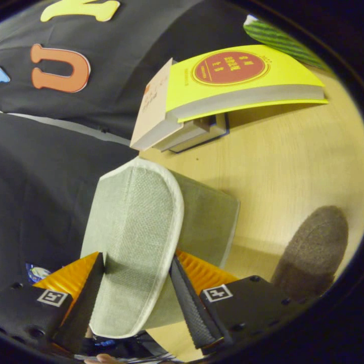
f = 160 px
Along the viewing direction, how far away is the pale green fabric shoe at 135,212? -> about 11.9 cm
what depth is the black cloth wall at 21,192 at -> about 69.1 cm
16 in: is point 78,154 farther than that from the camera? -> yes
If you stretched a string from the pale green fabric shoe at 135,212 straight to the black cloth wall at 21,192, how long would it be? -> about 116.9 cm
